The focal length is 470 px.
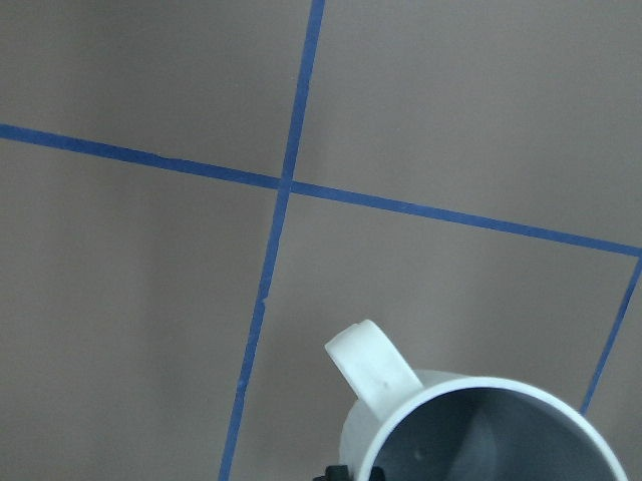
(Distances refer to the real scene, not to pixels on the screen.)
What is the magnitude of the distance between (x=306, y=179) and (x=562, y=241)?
0.27 metres

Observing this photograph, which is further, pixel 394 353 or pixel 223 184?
pixel 223 184

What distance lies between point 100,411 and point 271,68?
0.32 metres

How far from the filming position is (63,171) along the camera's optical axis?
13.56 inches

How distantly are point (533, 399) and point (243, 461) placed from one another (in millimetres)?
329

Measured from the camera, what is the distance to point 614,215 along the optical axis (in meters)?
0.47

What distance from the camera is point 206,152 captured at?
36.4 centimetres

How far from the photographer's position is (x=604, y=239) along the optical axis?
0.48 meters

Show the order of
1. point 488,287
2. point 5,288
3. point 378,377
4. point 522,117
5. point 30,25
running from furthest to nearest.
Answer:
1. point 488,287
2. point 522,117
3. point 5,288
4. point 30,25
5. point 378,377

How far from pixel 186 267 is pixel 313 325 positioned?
4.93 inches

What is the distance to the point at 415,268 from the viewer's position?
435 millimetres

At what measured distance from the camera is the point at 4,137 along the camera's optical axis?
0.33 metres

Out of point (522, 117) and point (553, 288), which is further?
point (553, 288)

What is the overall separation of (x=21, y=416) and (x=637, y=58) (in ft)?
2.06

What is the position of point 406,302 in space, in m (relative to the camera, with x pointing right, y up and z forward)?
(0.081, -0.056, 0.443)

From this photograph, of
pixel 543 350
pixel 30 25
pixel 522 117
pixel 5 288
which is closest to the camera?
pixel 30 25

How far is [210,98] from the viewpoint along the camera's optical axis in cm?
35.4

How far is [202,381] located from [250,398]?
1.89 inches

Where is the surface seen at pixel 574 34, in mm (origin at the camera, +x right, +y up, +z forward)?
(222, 183, 408)

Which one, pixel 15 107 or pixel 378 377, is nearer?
pixel 378 377

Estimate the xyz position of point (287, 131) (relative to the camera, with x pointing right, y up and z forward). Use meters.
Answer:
(-0.027, 0.089, 0.374)

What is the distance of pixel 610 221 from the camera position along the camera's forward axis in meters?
0.47

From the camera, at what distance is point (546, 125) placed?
16.77 inches
